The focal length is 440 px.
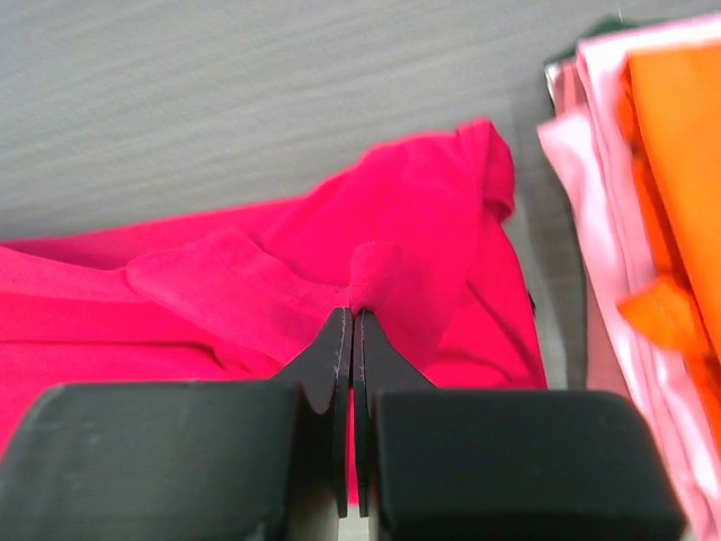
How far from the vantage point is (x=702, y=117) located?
15.6cm

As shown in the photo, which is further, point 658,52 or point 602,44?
point 602,44

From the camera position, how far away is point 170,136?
35.1 centimetres

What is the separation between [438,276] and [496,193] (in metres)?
0.06

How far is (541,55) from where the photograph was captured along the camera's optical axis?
0.28 meters

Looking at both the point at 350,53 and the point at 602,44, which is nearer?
the point at 602,44

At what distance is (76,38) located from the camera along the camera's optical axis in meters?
0.39

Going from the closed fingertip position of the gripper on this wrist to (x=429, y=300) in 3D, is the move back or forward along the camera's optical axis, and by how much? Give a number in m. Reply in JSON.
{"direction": "forward", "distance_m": 0.099}

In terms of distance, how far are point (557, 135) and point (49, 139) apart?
41.4 centimetres

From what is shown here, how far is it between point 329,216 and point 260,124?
103 millimetres

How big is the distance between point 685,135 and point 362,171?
170mm

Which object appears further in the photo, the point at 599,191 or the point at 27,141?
the point at 27,141

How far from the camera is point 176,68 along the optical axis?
1.178 feet

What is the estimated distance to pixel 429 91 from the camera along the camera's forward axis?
11.75 inches

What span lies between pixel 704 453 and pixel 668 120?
0.396ft

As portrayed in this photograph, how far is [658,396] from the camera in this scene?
0.17 m

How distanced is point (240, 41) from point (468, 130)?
200mm

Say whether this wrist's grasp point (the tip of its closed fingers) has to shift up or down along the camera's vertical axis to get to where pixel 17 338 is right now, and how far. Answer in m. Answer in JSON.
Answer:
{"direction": "down", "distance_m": 0.036}

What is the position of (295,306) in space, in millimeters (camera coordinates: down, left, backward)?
(22, 41, -272)

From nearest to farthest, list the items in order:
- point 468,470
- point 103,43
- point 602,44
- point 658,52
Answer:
1. point 468,470
2. point 658,52
3. point 602,44
4. point 103,43

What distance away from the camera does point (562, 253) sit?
0.858 ft

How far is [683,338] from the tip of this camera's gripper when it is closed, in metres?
0.12

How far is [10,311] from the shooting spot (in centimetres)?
34.8

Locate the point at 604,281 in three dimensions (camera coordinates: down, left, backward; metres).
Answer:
(0.005, -0.107, -0.194)

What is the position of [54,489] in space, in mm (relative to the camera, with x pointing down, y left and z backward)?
(15, 21, -30)

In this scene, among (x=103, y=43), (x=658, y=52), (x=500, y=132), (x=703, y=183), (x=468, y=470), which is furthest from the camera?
(x=103, y=43)

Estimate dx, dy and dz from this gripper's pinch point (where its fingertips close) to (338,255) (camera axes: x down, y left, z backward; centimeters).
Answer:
(-2.7, 1.2, -13.2)
